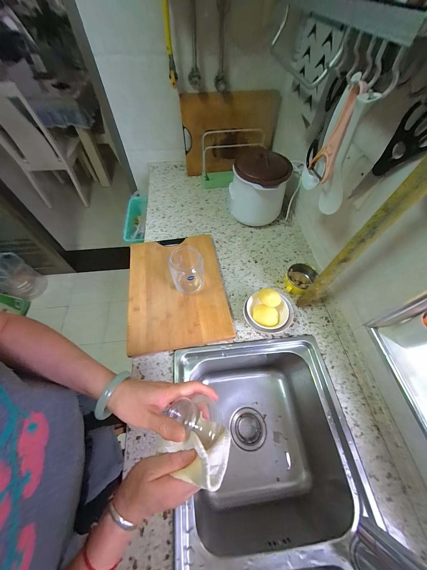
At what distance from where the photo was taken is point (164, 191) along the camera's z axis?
0.910 m

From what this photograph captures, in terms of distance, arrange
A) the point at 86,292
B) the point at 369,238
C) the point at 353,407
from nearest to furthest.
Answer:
the point at 369,238
the point at 353,407
the point at 86,292

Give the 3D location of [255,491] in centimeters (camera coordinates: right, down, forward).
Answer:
(11.3, 55.7, 54.8)

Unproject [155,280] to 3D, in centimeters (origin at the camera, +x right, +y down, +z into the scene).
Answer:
(-18.4, -1.5, 64.7)

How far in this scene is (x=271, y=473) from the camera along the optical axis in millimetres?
577

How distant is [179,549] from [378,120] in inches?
36.15

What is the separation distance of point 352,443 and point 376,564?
169mm

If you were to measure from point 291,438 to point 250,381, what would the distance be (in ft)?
0.636

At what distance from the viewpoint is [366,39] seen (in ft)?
0.972

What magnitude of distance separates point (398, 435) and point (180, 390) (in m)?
0.490

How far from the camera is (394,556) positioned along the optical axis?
0.193 meters

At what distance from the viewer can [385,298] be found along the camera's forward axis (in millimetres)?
435

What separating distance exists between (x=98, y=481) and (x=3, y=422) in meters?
0.239

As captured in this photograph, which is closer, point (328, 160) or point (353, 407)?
point (328, 160)

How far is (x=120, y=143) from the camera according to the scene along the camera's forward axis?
3.025 ft

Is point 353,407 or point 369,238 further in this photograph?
point 353,407

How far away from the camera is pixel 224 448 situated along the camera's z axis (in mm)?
258

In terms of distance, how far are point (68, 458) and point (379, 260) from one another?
0.644 metres

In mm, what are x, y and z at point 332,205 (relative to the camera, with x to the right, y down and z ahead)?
(245, -164, 416)

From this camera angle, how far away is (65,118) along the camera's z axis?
160.4cm

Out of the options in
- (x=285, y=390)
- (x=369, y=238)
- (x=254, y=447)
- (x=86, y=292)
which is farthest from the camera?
(x=86, y=292)

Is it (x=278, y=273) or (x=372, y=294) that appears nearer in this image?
(x=372, y=294)

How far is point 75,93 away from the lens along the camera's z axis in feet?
5.117
